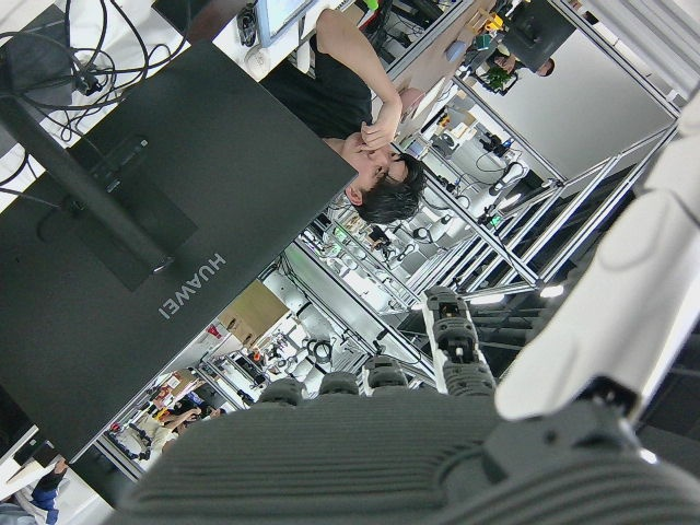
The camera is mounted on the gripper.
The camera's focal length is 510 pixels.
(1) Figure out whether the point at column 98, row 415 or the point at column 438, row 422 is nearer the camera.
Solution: The point at column 438, row 422, by the look of it.
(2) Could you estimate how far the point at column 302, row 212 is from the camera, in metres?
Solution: Somewhere near 0.679 metres.
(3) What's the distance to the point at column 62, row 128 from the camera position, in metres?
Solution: Close to 0.774 metres.
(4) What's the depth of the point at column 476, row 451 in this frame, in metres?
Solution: Looks like 0.090 metres.
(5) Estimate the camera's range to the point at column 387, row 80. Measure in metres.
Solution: About 1.277 metres.
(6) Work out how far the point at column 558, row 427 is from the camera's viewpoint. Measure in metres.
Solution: It's 0.082 metres away.
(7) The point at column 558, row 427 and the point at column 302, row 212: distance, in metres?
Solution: 0.613 metres
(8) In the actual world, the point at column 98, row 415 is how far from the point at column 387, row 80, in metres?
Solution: It comes to 1.004 metres.
